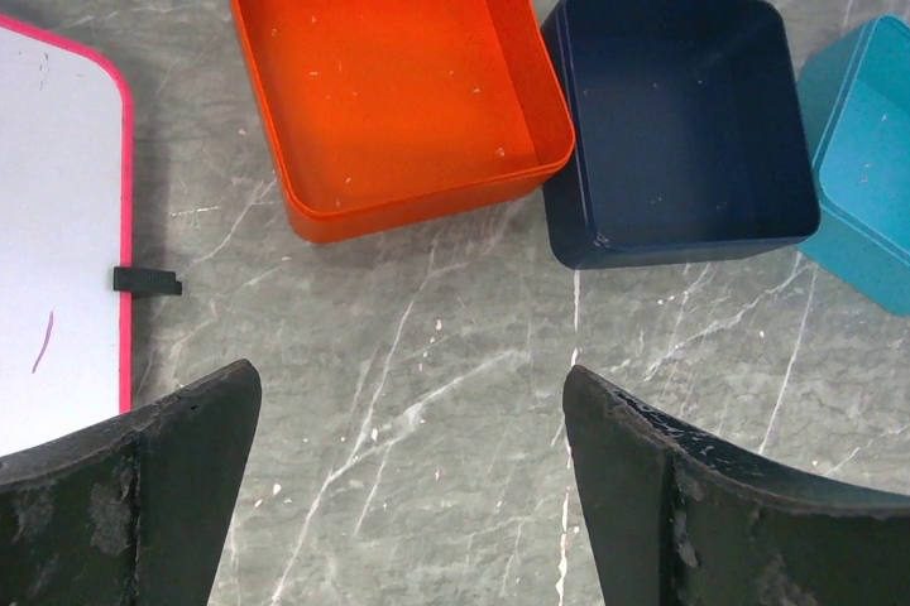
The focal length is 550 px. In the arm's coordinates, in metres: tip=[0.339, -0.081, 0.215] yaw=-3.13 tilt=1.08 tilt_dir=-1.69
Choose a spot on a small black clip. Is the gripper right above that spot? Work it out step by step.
Small black clip: at (148, 283)
Going straight down, the gripper lands at: (342, 388)
Error right in the image ≈ -0.109 m
Error up in the image ≈ 0.053 m
Image right, in the arm's axes = (cos(yaw), sin(yaw)) = (cos(-3.13), sin(-3.13)) = (-1.000, -0.012)
Image up, in the arm's axes = (-sin(yaw), cos(yaw)) = (0.012, -1.000)
Move = error right × image right + error up × image up = -0.109 × (-1.000, -0.012) + 0.053 × (0.012, -1.000) = (0.110, -0.052) m
New position = tip + move = (0.339, -0.081) + (0.110, -0.052) = (0.449, -0.133) m
Length of the move = √(0.110² + (-0.052)²) = 0.122 m
Lined up (within 0.02 m)? 0.122 ≥ 0.02, so no
